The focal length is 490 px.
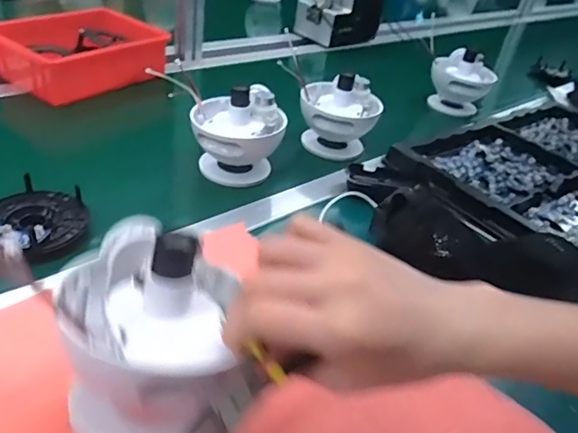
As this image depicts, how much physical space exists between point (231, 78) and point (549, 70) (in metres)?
0.80

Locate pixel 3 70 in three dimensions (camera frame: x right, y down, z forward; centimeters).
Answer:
(-43.4, -22.1, 73.3)

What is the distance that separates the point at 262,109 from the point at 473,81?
46.4 cm

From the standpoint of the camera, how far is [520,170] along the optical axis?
74.8cm

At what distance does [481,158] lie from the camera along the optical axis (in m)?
0.77

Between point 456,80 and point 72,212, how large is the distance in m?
0.69

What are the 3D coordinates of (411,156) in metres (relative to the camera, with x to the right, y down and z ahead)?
(0.175, -0.086, 0.697)

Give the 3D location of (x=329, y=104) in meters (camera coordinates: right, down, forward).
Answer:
(0.057, -0.161, 0.697)

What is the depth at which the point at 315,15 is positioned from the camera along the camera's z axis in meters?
1.12

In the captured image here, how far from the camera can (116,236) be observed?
30.8 centimetres

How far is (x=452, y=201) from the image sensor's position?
64.8cm

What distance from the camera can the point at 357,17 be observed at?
116.1 cm

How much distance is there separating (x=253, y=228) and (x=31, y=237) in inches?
11.50

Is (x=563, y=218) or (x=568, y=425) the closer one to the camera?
(x=568, y=425)

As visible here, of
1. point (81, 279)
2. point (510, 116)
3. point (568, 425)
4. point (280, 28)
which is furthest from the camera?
point (280, 28)

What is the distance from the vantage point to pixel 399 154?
69.8 cm

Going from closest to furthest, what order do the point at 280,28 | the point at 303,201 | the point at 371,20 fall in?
the point at 303,201
the point at 371,20
the point at 280,28

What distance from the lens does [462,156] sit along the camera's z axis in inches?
29.97

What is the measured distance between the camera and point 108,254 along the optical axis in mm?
301

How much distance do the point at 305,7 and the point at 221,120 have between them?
667mm

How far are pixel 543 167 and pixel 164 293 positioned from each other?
2.245ft

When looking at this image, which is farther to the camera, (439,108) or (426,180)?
(439,108)

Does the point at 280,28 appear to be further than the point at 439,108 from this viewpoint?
Yes
